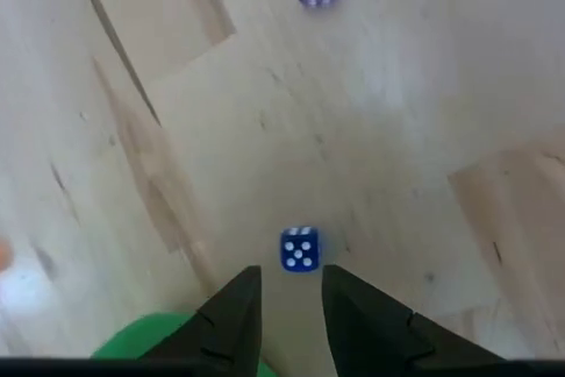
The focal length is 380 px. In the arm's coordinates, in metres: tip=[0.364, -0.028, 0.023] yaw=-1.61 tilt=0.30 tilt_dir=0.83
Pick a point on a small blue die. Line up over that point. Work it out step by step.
Small blue die: at (300, 239)
Where the gripper would land: (306, 251)
Gap right in the picture ≈ -0.002 m
Gap up in the picture ≈ 0.004 m
Picture right, in the arm's axes = (cos(yaw), sin(yaw)) = (cos(-1.61), sin(-1.61)) = (-0.039, -0.999)
Picture up, in the arm's axes = (-sin(yaw), cos(yaw)) = (0.999, -0.039)
Move = gap right × picture right + gap up × picture up = -0.002 × (-0.039, -0.999) + 0.004 × (0.999, -0.039) = (0.004, 0.002) m
New position = tip + move = (0.364, -0.028) + (0.004, 0.002) = (0.368, -0.026) m
Length of the move = √(0.004² + 0.002²) = 0.004 m
Already lined up (within 0.02 m)? 0.004 < 0.02, so yes
